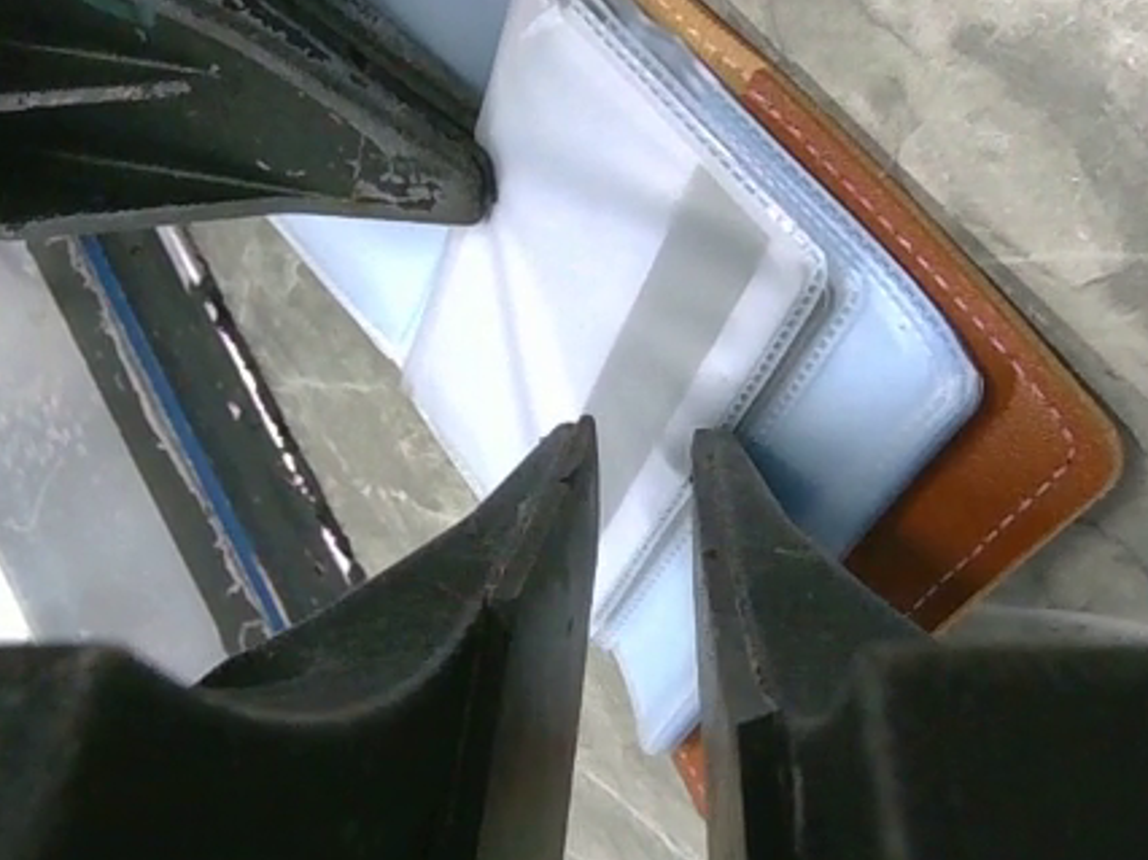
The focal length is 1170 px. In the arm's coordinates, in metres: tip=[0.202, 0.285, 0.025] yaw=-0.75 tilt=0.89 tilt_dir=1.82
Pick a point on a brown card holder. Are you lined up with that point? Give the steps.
Brown card holder: pixel (1019, 475)
Going straight down, the gripper lands at: (725, 407)
Error right in the picture ≈ 0.045 m
Error up in the picture ≈ 0.010 m, ignoring height (the point only appears below the landing spot because of the viewpoint)
Picture right, in the arm's axes = (cos(yaw), sin(yaw)) = (cos(-0.75), sin(-0.75)) = (0.732, -0.682)
Picture up, in the arm's axes = (-sin(yaw), cos(yaw)) = (0.682, 0.732)
Move = error right * picture right + error up * picture up = 0.045 * (0.732, -0.682) + 0.010 * (0.682, 0.732) = (0.040, -0.023) m
Target = tip + move = (0.202, 0.285) + (0.040, -0.023) = (0.242, 0.262) m
Distance to move = sqrt(0.040^2 + (-0.023)^2) = 0.046 m
Lined up (within 0.02 m)? 0.046 >= 0.02, so no
